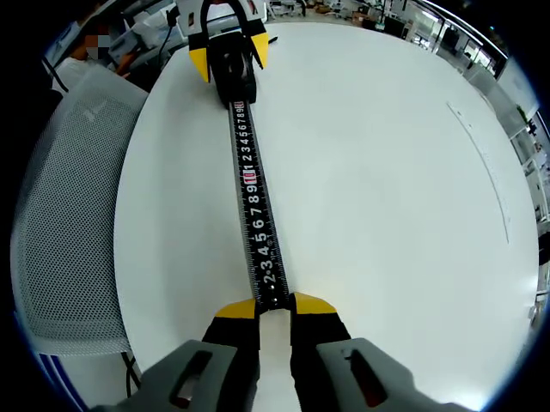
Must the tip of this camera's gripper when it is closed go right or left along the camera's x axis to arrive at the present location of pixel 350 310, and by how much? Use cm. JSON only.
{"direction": "right", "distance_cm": 5.3}

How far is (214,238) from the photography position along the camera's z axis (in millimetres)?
143

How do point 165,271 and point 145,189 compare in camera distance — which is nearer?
point 165,271

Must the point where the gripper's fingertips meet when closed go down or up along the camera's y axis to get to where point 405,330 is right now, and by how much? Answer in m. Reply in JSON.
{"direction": "down", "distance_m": 0.045}

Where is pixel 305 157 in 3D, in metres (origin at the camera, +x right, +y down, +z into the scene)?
(0.025, -0.050, 0.159)

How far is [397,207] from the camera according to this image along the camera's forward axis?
0.141m

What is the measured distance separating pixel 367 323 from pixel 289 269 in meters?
0.081

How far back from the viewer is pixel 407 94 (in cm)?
19.1

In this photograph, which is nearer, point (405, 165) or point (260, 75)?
point (405, 165)

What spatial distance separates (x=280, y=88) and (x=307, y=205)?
16.0 centimetres

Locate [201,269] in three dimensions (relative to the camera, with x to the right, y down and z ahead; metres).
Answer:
(-0.063, 0.048, 0.136)

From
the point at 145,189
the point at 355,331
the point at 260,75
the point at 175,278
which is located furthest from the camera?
the point at 260,75

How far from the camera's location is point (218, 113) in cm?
18.5

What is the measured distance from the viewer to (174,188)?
16.0 centimetres

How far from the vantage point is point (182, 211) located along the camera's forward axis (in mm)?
152

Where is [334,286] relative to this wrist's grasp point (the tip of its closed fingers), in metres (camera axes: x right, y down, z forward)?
(0.039, -0.005, 0.001)

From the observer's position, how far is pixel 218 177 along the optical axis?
15.9 centimetres

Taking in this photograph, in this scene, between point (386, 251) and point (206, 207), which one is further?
point (206, 207)

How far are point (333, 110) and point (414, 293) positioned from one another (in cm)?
20.7

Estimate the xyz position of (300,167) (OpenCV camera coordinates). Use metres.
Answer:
(0.020, -0.039, 0.157)

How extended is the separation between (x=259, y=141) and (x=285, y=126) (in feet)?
0.104

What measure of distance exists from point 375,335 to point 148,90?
0.523m

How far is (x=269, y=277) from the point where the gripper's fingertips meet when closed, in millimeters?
23

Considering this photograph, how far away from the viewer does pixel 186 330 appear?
0.392 ft

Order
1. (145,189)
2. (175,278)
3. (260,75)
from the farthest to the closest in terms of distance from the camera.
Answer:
(260,75) > (145,189) > (175,278)

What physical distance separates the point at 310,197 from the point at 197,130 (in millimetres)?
149

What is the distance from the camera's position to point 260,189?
0.454 ft
